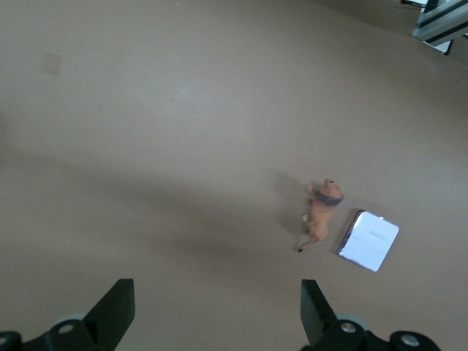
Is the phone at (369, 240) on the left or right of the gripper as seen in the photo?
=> right
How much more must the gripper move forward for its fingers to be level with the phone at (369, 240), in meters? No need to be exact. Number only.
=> 0.30
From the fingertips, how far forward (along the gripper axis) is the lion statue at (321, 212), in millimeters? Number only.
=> 252
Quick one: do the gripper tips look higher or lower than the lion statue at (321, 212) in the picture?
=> lower
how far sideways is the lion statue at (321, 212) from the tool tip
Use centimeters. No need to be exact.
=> 13 to the right
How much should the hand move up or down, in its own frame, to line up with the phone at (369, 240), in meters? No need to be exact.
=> 0.07 down
